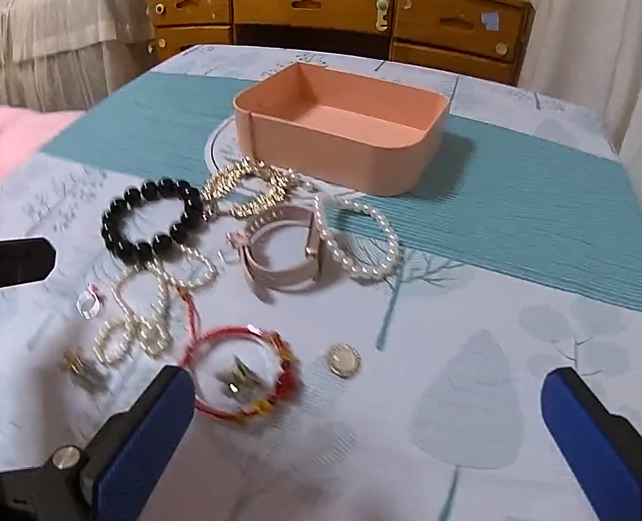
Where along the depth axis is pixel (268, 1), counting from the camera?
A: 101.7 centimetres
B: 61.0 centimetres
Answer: A
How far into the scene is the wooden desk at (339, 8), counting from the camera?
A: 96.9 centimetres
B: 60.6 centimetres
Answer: A
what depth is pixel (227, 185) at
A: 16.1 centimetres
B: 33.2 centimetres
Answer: B
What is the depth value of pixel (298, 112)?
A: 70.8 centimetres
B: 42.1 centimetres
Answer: B
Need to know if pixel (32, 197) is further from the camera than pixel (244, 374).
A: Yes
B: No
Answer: A
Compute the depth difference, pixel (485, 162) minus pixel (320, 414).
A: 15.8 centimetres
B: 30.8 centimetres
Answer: A
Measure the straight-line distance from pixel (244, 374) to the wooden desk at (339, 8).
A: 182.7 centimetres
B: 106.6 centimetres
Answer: B
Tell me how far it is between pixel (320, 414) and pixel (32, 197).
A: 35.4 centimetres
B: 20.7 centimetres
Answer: A
